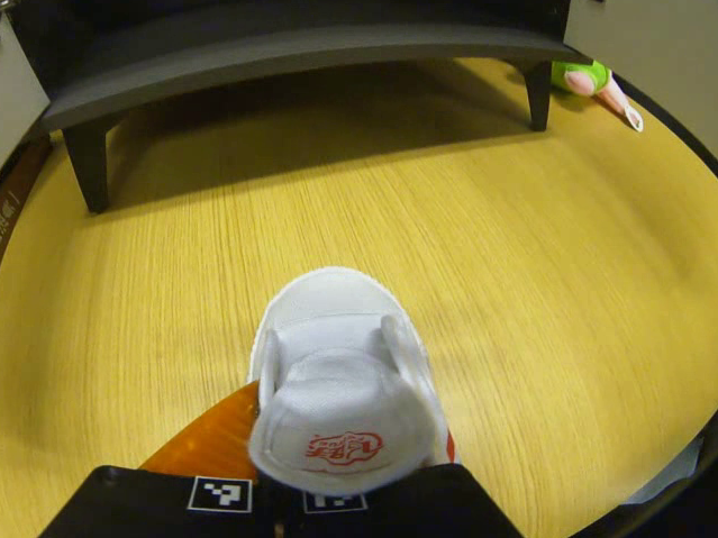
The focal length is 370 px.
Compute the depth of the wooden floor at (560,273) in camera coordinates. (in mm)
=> It's roughly 241 mm from the lens.
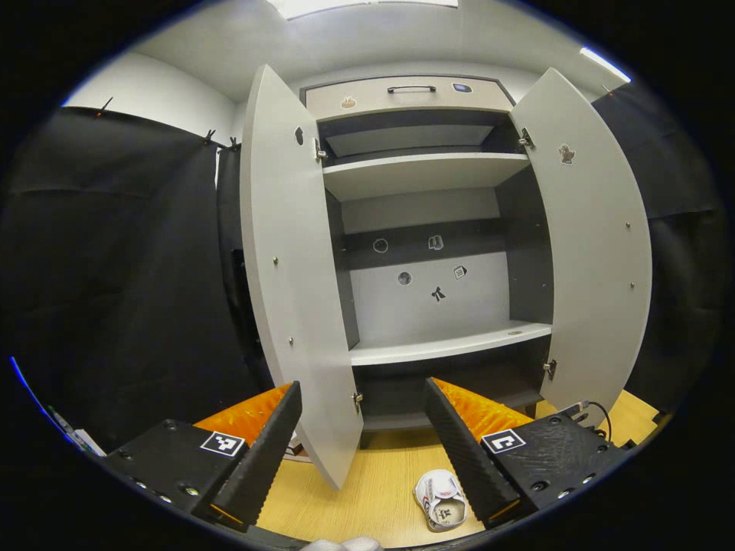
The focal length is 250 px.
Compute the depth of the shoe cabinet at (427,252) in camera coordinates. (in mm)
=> It's roughly 705 mm from the lens.
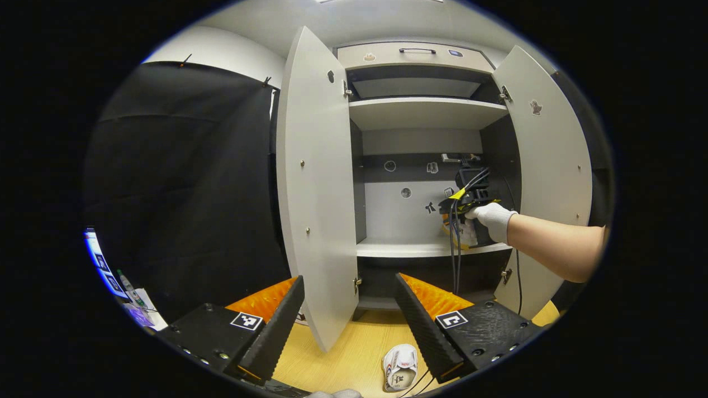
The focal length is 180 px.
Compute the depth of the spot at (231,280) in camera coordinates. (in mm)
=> It's roughly 683 mm from the lens.
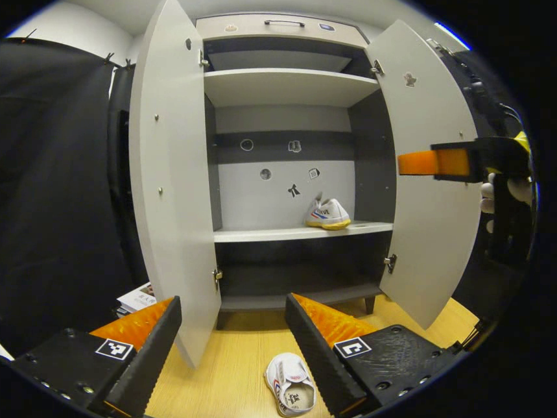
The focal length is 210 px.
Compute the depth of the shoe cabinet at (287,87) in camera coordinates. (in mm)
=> It's roughly 493 mm from the lens.
